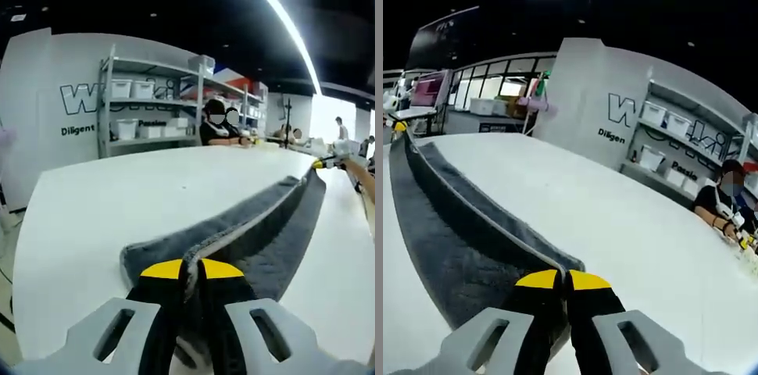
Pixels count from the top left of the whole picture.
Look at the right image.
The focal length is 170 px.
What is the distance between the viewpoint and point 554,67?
240.0 cm

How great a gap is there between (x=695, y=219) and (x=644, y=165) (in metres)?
1.444

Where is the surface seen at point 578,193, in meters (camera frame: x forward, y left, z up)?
(0.495, -0.025, -0.018)

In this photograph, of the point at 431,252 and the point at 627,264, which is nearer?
the point at 431,252

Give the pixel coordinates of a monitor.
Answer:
(429, 90)

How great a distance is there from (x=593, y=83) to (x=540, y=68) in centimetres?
186.1

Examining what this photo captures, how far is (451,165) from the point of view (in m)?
0.381

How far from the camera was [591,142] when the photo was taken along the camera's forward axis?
2.675m

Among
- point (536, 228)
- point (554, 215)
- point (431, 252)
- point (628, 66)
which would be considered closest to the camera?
point (431, 252)

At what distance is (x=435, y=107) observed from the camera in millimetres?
606

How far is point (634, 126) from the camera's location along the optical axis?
1765mm

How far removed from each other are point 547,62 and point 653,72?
8.253 ft

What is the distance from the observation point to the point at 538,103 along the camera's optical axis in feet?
7.343

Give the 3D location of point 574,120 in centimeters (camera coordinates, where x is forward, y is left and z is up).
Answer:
(261.1, -7.0, 111.7)

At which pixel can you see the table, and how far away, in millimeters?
[628,219], 443 millimeters

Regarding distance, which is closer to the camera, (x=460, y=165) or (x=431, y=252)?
(x=431, y=252)

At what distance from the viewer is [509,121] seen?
242.1cm

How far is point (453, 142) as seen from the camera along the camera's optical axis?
1.963ft

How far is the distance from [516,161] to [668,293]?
0.600 meters
